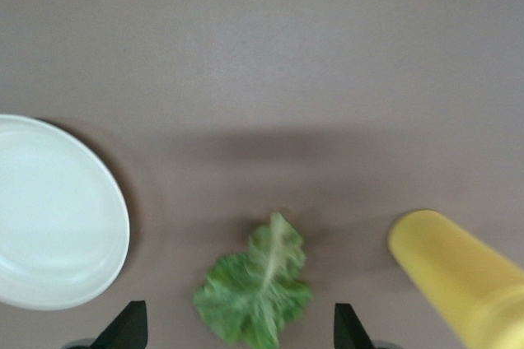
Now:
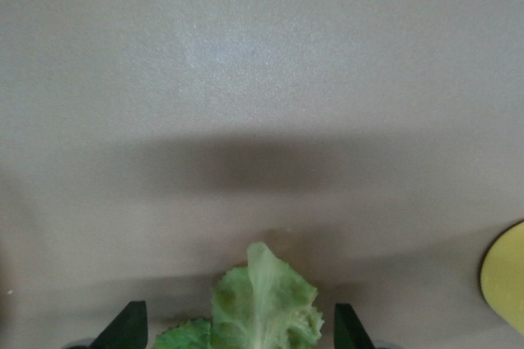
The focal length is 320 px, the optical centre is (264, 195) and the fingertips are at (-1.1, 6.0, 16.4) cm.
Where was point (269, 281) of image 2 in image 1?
[280, 231]
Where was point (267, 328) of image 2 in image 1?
[277, 256]
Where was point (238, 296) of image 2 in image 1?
[263, 240]
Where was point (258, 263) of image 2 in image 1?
[275, 223]
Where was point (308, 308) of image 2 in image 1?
[298, 248]
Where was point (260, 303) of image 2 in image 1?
[274, 242]
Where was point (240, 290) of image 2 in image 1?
[265, 237]
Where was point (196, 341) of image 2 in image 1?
[238, 264]
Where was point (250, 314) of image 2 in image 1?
[269, 249]
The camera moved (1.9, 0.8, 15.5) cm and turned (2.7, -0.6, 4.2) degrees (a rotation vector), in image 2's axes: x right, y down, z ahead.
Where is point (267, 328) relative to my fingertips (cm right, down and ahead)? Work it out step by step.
In image 1: (277, 256)
Lens distortion: small
With the camera's turn undone = (277, 256) rotated by (-2.7, 0.6, -4.2) degrees = (286, 271)
Parallax in y = 271 − 328 = -57 px
Pixels from centre = 271 − 195 = 76 px
Depth = (focal length × move down − pixels from centre × move ahead) ÷ parallax = (320 × 0.8 − 76 × 15.5) ÷ (-57) = (256 − 1178) ÷ (-57) = -922 ÷ (-57) = 16.2 cm
Right of the camera = (x − centre x) × depth ÷ focal length = (267 − 264) × 16.2 ÷ 320 = 0.2 cm
Down from the camera = (y − centre y) × depth ÷ focal length = (328 − 195) × 16.2 ÷ 320 = 6.7 cm
From the fingertips = (right, down, depth) − fingertips = (0.2, 6.7, 16.2) − (-1.1, 6.0, 16.4) = (1.3, 0.7, -0.2) cm
Between the fingers? yes
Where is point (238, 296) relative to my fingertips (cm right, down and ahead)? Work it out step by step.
In image 1: (263, 240)
Lens distortion: small
With the camera's turn undone = (263, 240) rotated by (-2.7, 0.6, -4.2) degrees = (270, 255)
Parallax in y = 255 − 296 = -41 px
Pixels from centre = 255 − 195 = 60 px
Depth = (focal length × move down − pixels from centre × move ahead) ÷ parallax = (320 × 0.8 − 60 × 15.5) ÷ (-41) = (256 − 930) ÷ (-41) = -674 ÷ (-41) = 16.4 cm
Right of the camera = (x − centre x) × depth ÷ focal length = (238 − 264) × 16.4 ÷ 320 = -1.3 cm
Down from the camera = (y − centre y) × depth ÷ focal length = (296 − 195) × 16.4 ÷ 320 = 5.2 cm
From the fingertips = (right, down, depth) − fingertips = (-1.3, 5.2, 16.4) − (-1.1, 6.0, 16.4) = (-0.2, -0.8, 0.0) cm
Between the fingers? yes
